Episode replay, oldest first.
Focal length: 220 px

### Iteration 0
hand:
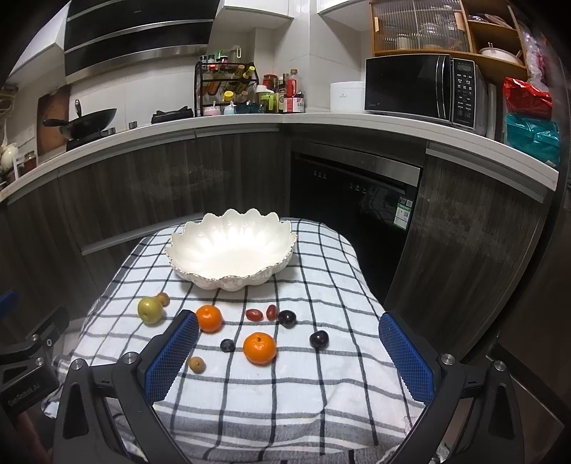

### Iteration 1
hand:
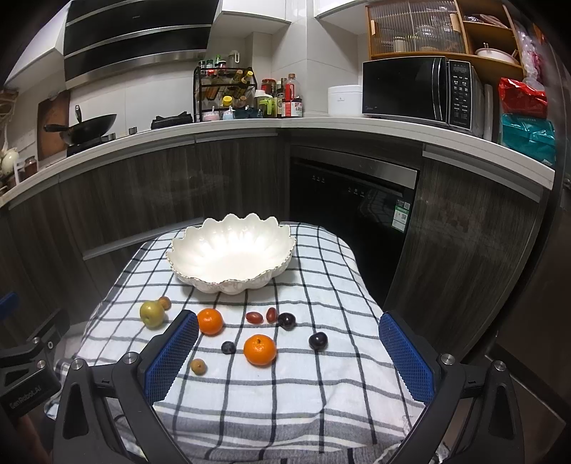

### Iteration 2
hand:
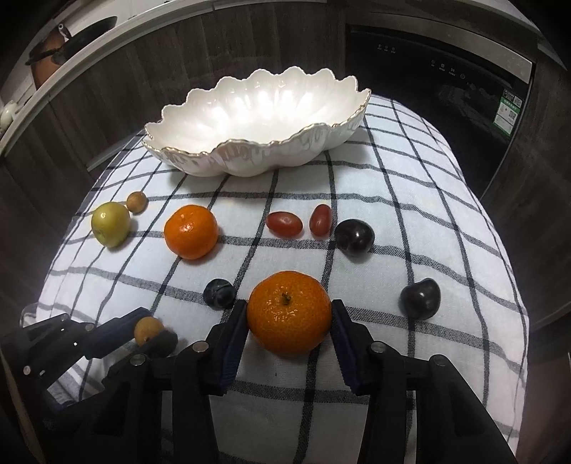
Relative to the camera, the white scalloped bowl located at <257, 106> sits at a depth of 12 inches.
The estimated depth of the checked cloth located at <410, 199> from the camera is 7 inches.
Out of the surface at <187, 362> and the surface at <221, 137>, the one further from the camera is the surface at <221, 137>.
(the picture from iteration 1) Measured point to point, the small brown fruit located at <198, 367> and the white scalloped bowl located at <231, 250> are 13 inches apart.
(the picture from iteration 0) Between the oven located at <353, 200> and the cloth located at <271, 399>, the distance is 24 inches.
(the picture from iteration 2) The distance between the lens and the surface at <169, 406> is 4 inches.
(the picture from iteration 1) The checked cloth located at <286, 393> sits 9 inches from the camera.
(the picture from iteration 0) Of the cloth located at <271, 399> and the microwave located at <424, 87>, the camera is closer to the cloth.
